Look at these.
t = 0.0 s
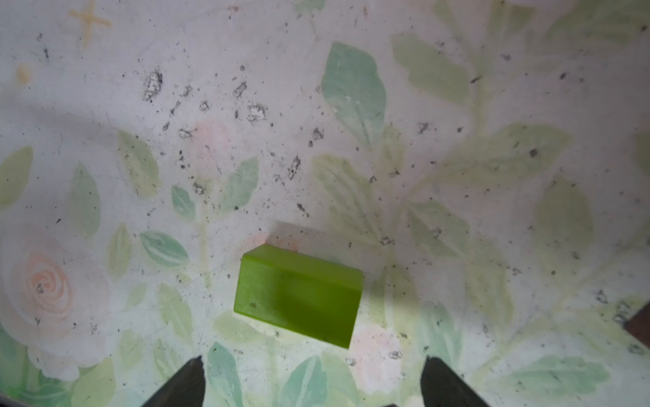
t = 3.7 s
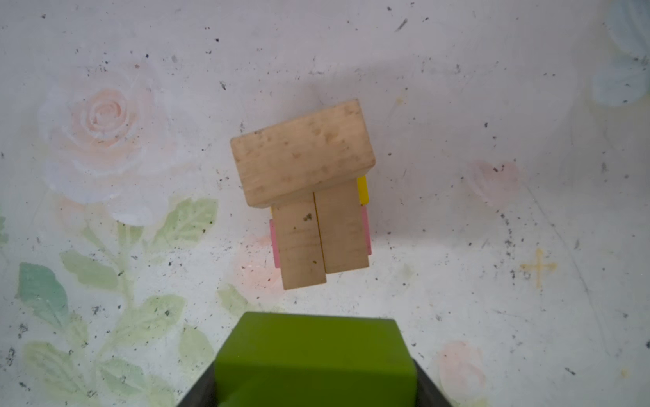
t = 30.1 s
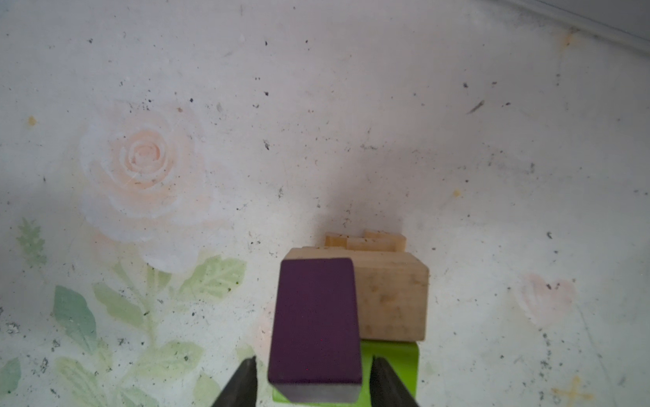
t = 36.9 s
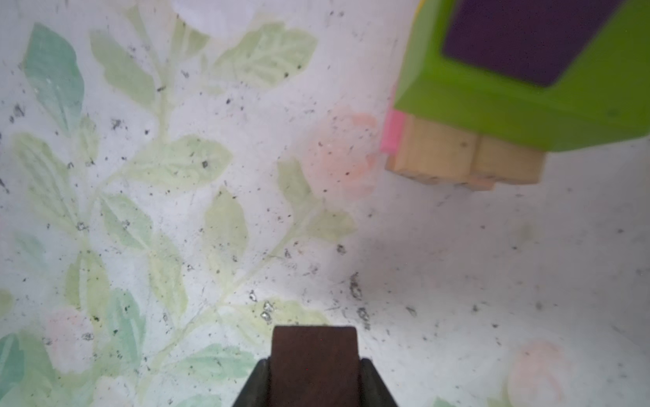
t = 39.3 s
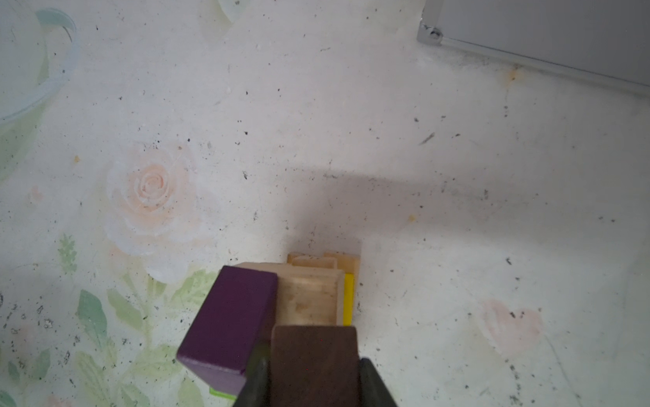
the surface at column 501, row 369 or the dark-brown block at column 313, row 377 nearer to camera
the dark-brown block at column 313, row 377
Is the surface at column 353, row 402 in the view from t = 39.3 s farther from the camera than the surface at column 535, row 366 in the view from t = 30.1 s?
nope
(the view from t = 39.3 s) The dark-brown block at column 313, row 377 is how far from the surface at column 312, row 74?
7.2 inches
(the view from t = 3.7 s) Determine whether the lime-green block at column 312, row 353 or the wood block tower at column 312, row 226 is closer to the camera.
the lime-green block
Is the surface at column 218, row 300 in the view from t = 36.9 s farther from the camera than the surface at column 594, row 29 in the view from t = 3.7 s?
nope
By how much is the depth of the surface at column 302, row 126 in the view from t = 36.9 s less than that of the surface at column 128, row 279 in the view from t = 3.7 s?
1.6 inches
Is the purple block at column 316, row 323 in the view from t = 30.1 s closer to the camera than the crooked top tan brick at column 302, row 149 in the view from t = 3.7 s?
yep
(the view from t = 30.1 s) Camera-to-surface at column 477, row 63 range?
6.7 inches
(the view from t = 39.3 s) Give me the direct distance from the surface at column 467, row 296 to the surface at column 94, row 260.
12.1 inches
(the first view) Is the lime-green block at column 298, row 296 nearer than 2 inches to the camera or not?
nope
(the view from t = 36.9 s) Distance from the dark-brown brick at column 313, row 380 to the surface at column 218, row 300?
3.4 inches
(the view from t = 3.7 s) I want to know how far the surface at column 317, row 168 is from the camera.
4.6 inches
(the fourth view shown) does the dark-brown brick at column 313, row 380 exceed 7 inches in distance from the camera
nope
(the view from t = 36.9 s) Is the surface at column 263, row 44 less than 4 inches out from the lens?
nope
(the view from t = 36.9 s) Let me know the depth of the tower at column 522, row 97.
2.7 inches
